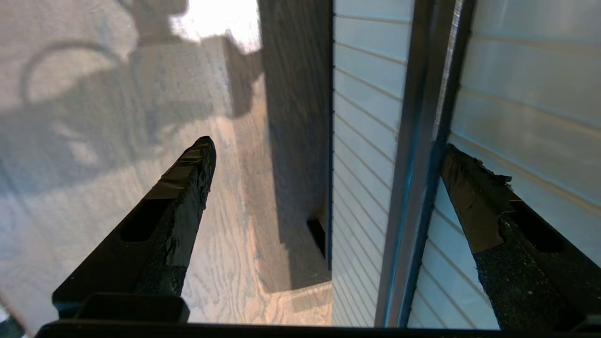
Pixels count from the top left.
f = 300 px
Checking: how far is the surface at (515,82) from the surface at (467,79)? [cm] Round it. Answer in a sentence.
I get 2 cm.
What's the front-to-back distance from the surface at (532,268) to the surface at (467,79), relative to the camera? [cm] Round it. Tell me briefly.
Something like 5 cm.
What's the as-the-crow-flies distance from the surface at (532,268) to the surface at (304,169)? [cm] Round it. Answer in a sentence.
It comes to 38 cm.
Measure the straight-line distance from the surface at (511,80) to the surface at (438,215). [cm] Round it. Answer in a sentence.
That's roughly 7 cm.
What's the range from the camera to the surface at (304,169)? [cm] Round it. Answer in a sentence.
Its depth is about 45 cm.
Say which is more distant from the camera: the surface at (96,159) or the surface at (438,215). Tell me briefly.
Looks like the surface at (96,159).
